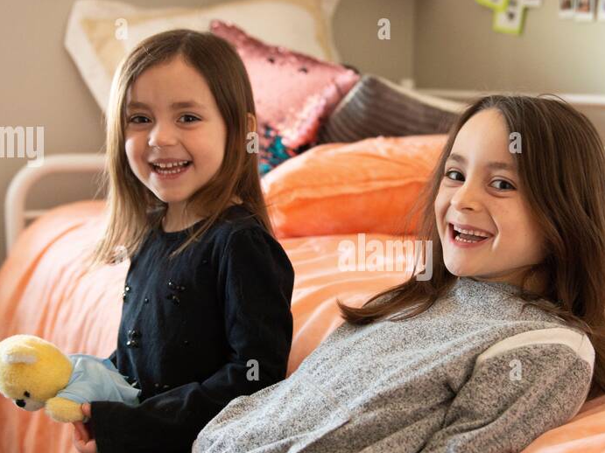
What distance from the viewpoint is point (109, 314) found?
162cm

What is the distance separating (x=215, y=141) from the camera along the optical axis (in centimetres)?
128

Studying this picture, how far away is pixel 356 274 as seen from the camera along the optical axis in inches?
61.7

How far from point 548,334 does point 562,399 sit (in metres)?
0.06

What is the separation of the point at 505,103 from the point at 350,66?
1620 millimetres

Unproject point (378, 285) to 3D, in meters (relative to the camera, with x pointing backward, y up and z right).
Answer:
(-1.49, -0.09, 0.11)

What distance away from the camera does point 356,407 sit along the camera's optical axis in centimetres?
91

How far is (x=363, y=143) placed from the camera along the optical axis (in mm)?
2029

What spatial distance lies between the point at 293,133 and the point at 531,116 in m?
1.25

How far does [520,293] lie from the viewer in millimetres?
1031

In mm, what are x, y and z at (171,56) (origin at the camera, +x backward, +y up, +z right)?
(-1275, 208, -160)

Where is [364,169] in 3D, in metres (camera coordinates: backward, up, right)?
(-1.91, 0.11, 0.12)

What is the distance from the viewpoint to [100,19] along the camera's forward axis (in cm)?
257

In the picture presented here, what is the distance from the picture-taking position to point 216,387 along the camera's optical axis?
1109 mm

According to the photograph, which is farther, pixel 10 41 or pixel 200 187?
pixel 10 41

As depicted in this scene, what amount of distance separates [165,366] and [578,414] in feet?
1.58

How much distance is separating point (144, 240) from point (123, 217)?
5cm

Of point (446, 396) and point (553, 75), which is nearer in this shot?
point (446, 396)

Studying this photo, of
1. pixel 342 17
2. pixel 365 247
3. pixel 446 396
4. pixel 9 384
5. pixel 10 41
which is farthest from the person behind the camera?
pixel 342 17

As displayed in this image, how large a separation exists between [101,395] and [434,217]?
434 mm

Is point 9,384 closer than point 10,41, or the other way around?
point 9,384

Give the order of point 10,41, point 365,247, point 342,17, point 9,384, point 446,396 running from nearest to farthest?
point 446,396, point 9,384, point 365,247, point 10,41, point 342,17

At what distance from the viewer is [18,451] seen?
1.98 m
